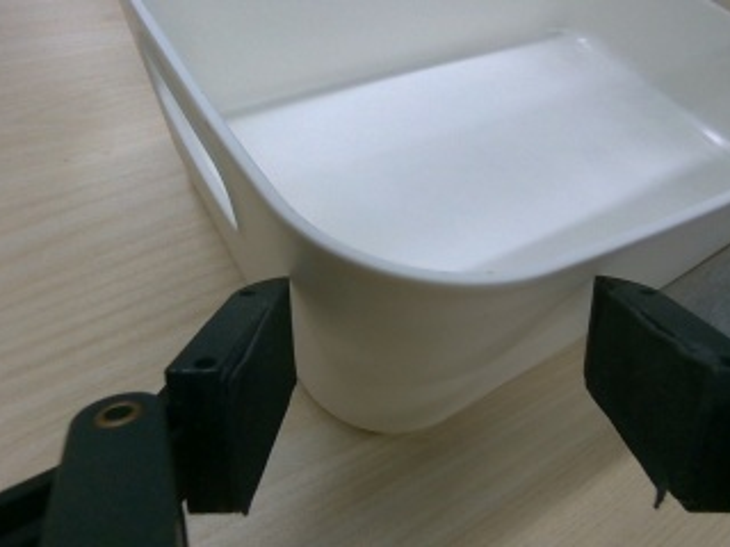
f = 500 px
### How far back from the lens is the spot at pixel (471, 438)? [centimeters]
15.8 cm

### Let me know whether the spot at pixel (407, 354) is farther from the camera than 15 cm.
no

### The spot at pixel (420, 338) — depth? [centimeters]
9.4 cm

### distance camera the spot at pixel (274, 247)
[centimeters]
9.7 cm

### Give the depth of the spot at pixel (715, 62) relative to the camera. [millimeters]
248 mm

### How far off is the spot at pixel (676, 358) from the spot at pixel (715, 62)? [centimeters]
25.7 cm

